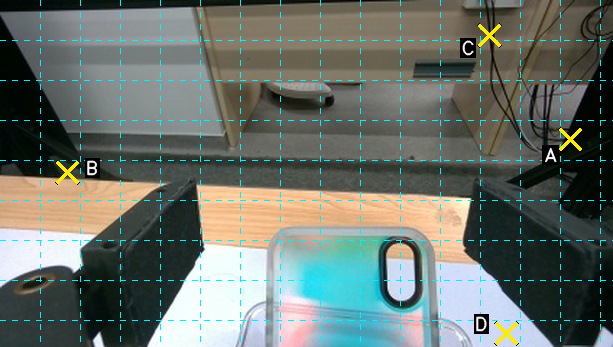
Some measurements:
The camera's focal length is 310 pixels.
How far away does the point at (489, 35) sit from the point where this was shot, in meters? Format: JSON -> {"result_m": 1.040}
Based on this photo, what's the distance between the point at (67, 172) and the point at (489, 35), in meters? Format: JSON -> {"result_m": 1.797}
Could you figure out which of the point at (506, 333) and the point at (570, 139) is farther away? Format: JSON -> {"result": "point at (570, 139)"}
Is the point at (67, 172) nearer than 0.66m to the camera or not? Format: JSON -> {"result": false}
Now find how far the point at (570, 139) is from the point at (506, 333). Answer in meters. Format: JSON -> {"result_m": 1.084}
